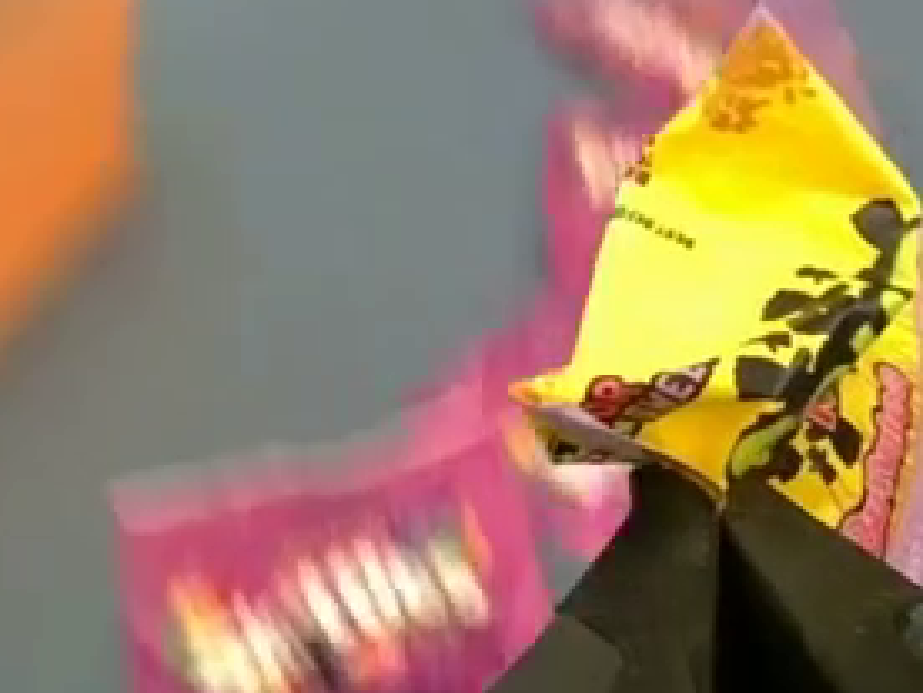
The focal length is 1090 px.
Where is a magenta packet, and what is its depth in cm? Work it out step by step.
Location: (339, 597)
Edge pixels: (133, 655), (534, 538)
Size in pixels = √((534 - 133)² + (655 - 538)²) = 418 px
Actual size ≈ 8.1 cm
Distance from the camera = focal length · actual size / size in pixels = 1090 · 8.1 / 418 = 21.1 cm
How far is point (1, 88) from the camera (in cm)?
22.3
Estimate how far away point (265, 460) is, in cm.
24.0
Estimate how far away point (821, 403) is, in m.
0.107
